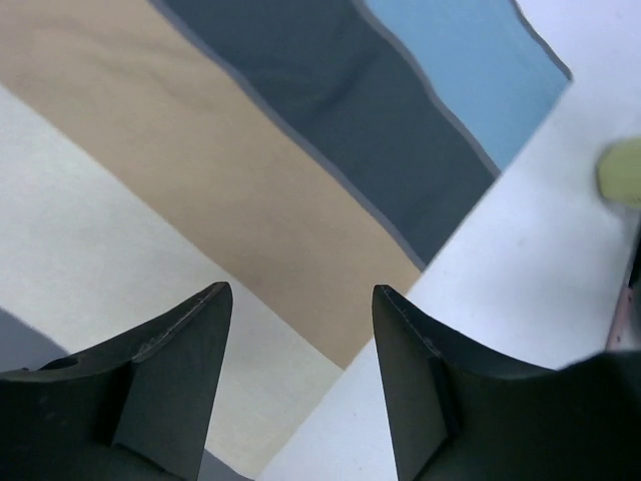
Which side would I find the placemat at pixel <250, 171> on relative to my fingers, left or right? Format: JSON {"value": "left"}
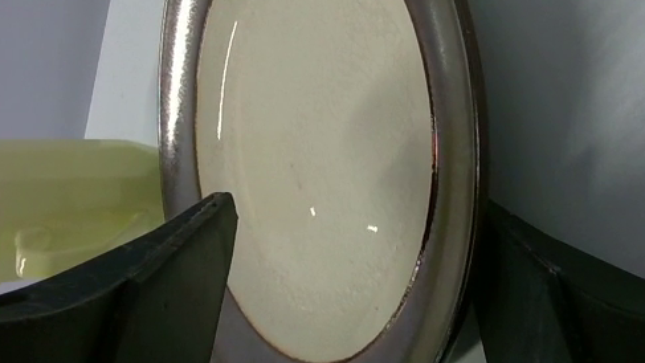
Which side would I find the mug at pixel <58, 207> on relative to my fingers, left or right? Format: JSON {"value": "left"}
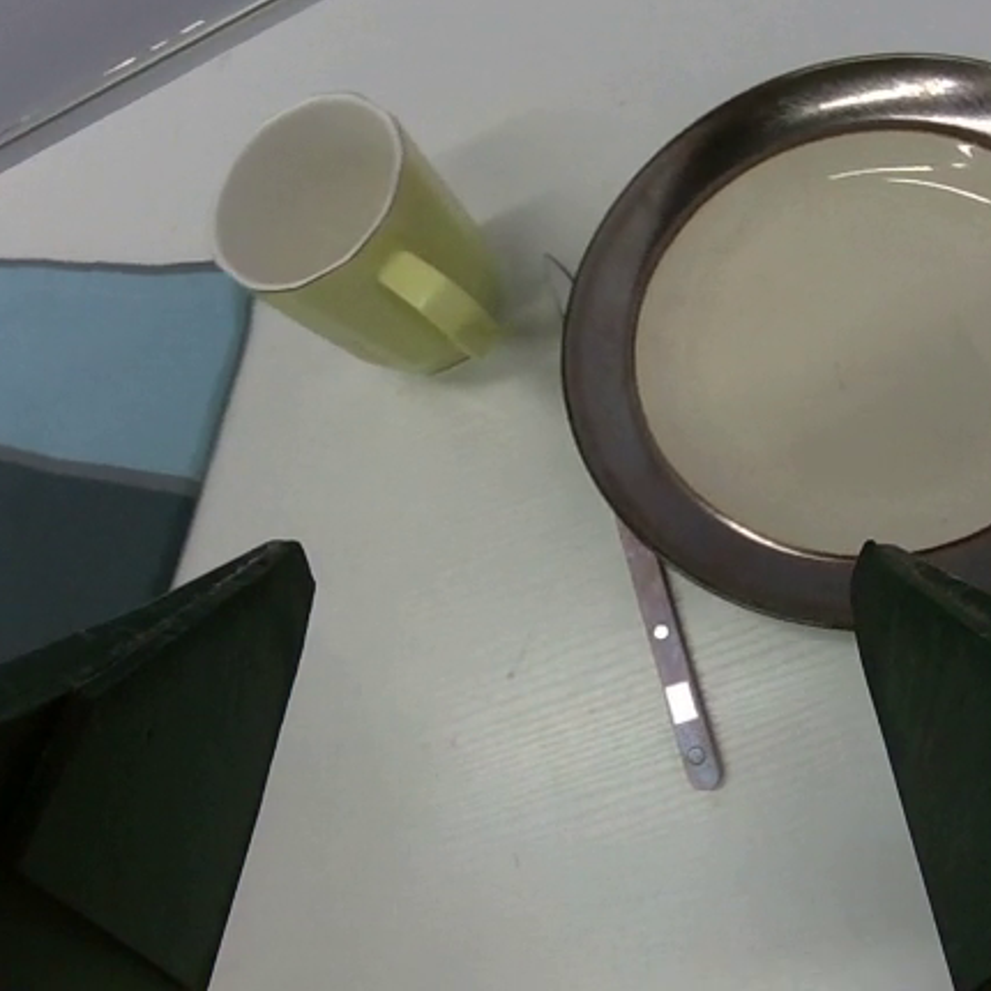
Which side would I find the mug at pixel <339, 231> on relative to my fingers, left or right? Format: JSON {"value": "left"}
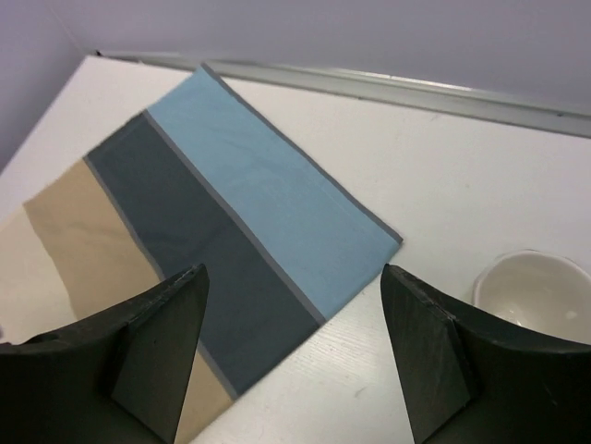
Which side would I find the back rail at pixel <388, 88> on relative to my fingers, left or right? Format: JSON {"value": "right"}
